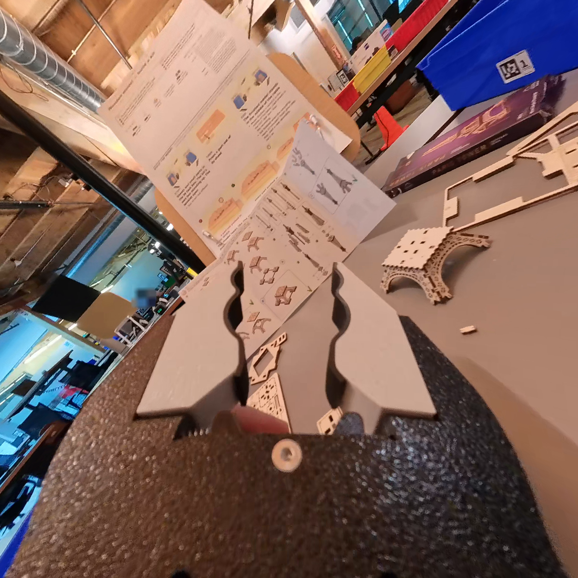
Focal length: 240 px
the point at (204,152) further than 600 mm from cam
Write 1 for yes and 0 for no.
0
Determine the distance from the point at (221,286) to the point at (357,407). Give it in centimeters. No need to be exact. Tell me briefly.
Measured in 3D, the distance from the point at (221,286) to the point at (357,407) is 7 cm.
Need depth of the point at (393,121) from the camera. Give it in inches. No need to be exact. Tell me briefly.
In this image, the depth of the point at (393,121) is roughly 118 in.
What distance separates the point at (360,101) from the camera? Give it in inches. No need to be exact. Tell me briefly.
Looking through the camera, the point at (360,101) is about 60 in away.
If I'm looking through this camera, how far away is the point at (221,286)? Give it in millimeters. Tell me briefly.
The range from the camera to the point at (221,286) is 110 mm.
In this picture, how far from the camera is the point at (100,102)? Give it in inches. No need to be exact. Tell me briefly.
In this image, the depth of the point at (100,102) is roughly 111 in.
